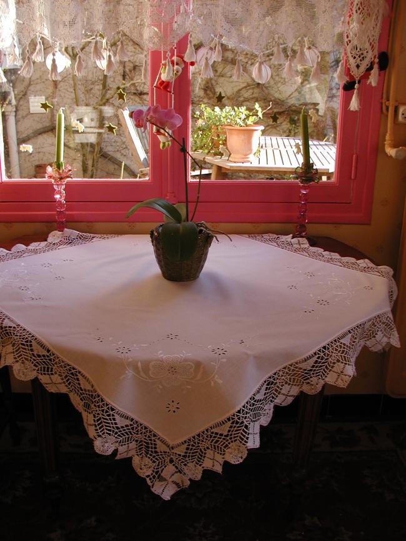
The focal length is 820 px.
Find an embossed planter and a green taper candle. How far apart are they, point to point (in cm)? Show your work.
Embossed planter: at (182, 266), depth ~ 229.1 cm
Green taper candle: at (305, 140), depth ~ 261.9 cm
Offset in the image plane ~ 55.7 cm
Depth offset = 261.9 - 229.1 = 32.8 cm
Total distance = sqrt(offset in the image plane**2 + depth offset**2) = sqrt(55.7**2 + 32.8**2) = 64.6 cm
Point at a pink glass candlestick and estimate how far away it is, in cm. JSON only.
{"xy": [303, 197], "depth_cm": 270.7}
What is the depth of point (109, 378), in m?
1.93
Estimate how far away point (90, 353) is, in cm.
196.6
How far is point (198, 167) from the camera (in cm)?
280.2
